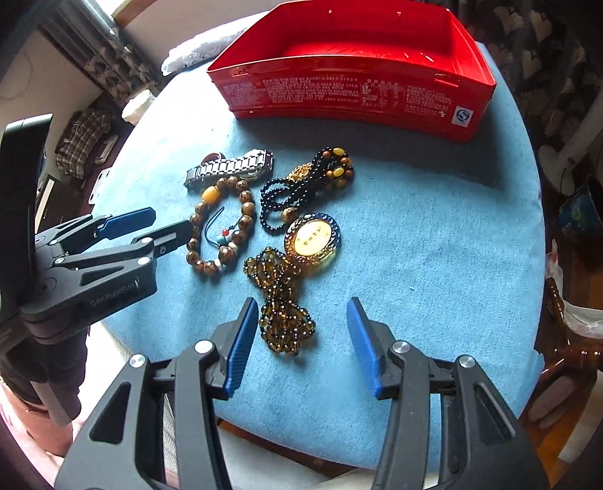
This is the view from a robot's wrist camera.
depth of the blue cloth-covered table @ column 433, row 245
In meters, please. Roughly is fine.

0.14 meters

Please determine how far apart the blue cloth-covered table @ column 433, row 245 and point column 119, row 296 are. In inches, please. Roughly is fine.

7 inches

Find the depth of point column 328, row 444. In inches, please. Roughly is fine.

4 inches

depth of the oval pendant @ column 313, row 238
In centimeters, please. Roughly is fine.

15 centimeters

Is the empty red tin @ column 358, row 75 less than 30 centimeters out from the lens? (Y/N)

Y

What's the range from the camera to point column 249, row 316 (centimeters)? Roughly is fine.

10 centimeters

